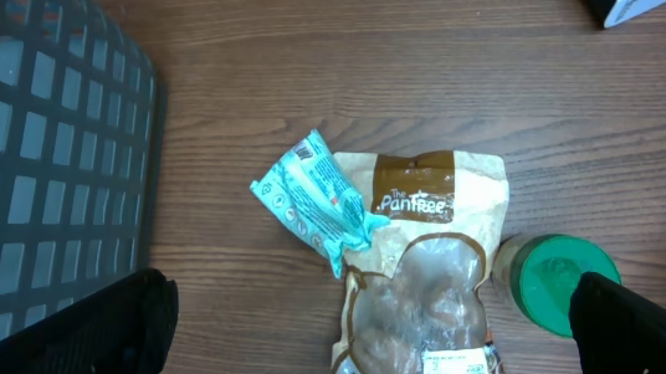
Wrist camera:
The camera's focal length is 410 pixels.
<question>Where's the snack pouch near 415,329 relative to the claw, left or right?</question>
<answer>Right, I think.</answer>
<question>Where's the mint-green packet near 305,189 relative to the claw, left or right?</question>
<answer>Left, I think.</answer>
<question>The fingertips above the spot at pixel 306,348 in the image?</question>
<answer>Yes.</answer>
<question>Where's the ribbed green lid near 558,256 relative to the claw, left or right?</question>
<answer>Right, I think.</answer>
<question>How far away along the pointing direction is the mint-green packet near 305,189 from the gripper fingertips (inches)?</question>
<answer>8.6 inches.</answer>
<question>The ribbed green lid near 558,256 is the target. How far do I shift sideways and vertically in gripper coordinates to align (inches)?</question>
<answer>You'd move 5.1 inches right and 4.2 inches down.</answer>
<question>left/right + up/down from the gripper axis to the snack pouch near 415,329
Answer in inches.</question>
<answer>It's 1.6 inches right and 7.3 inches down.</answer>
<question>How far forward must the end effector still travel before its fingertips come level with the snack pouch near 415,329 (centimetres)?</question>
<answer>Something like 14.6 centimetres.</answer>
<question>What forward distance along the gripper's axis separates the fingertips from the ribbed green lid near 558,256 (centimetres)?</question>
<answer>13.8 centimetres from the fingertips.</answer>
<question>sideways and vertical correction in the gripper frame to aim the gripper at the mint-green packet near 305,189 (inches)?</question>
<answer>It's 1.9 inches left and 4.1 inches down.</answer>
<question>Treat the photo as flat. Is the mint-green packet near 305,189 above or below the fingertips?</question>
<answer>In the photo, the mint-green packet near 305,189 is above the fingertips.</answer>
